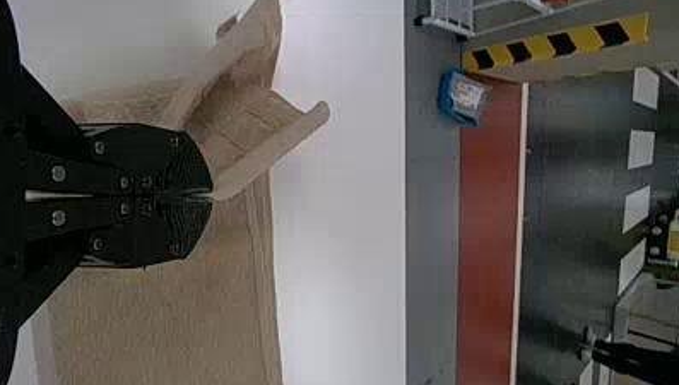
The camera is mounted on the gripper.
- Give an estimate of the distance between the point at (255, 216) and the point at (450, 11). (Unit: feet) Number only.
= 6.0
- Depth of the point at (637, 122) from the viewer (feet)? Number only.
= 17.9
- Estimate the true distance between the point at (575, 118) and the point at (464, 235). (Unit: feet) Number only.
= 7.2
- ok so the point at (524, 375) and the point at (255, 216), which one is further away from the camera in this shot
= point at (524, 375)
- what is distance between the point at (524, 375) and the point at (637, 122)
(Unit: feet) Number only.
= 14.7
